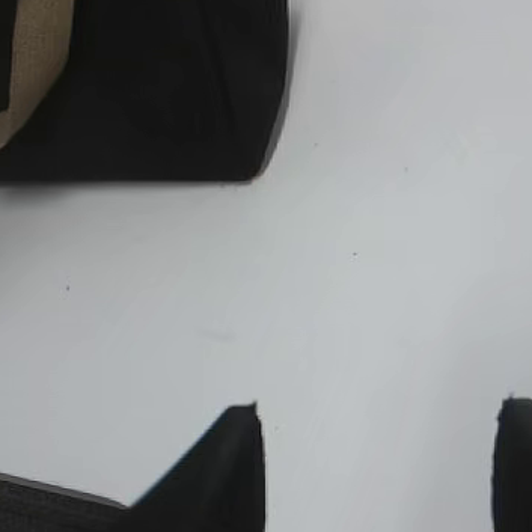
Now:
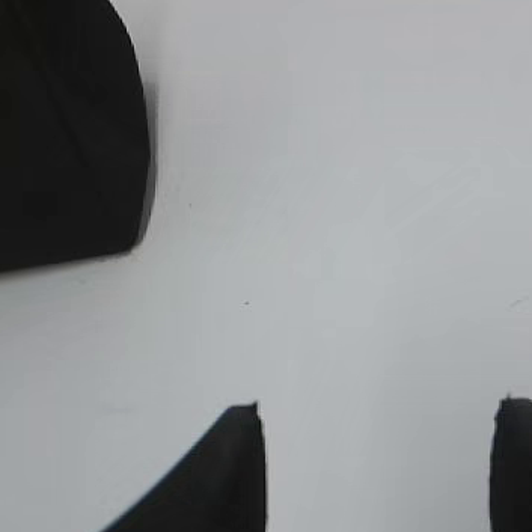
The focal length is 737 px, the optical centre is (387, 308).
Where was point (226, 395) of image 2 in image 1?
[320, 343]
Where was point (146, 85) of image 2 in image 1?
[292, 14]
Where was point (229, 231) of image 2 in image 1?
[349, 177]
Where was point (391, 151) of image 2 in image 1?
[528, 121]
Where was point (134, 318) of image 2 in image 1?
[244, 249]
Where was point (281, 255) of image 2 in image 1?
[396, 211]
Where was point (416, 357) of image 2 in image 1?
[516, 342]
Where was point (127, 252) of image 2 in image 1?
[247, 182]
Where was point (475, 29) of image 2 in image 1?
out of view
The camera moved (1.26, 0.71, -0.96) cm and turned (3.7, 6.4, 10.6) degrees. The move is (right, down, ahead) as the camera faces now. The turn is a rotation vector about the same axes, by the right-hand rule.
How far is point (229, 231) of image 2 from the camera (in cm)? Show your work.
In image 1: (349, 177)
Lens distortion: small
Corrected for the turn = (349, 177) rotated by (-3.7, -6.4, -10.6) degrees = (247, 241)
Disparity in x = 247 − 229 = 18 px
Pixels from centre = 247 − 387 = -140 px
Depth = (focal length × move right − pixels from centre × move ahead) ÷ disparity = (737 × 1.26 − (-140) × (-0.96)) ÷ 18 = (928.62 − 134.4) ÷ 18 = 794.22 ÷ 18 = 44.1 cm
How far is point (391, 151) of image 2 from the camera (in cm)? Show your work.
In image 1: (528, 121)
Lens distortion: small
Corrected for the turn = (528, 121) rotated by (-3.7, -6.4, -10.6) degrees = (412, 158)
Disparity in x = 412 − 391 = 21 px
Pixels from centre = 412 − 387 = 25 px
Depth = (focal length × move right − pixels from centre × move ahead) ÷ disparity = (737 × 1.26 − 25 × (-0.96)) ÷ 21 = (928.62 − (-24)) ÷ 21 = 952.62 ÷ 21 = 45.4 cm
